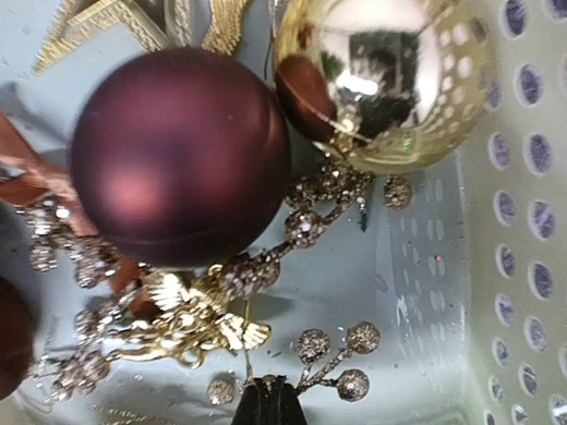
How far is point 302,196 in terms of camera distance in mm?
99

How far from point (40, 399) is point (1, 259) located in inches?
2.52

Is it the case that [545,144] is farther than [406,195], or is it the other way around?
[406,195]

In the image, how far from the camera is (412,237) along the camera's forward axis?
0.357 ft

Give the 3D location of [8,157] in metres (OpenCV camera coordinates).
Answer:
(-0.083, -0.017, 0.090)

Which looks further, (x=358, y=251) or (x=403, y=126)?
(x=358, y=251)

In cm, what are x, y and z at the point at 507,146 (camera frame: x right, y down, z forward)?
(5.5, -1.6, 7.9)

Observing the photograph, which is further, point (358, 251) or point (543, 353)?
point (358, 251)

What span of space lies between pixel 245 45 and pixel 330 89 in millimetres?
41

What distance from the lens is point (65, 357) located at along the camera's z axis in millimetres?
118

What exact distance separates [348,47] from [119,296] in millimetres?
97

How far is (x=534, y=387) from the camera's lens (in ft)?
0.25

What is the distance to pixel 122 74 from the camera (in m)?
0.06

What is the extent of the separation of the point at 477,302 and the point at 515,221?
1.49 inches

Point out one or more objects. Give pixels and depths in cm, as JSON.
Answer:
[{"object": "gold angel ornament", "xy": [190, 323], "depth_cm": 10.7}, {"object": "large matte purple ball", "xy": [178, 154], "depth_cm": 6.2}, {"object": "basket", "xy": [549, 220], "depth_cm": 6.8}, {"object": "shiny gold ball", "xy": [386, 51], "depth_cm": 6.4}, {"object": "glitter berry sprig", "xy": [362, 338], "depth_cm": 10.8}]

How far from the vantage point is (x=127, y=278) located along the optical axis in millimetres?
104

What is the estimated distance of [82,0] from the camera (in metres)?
0.09

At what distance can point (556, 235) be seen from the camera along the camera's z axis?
0.216 feet
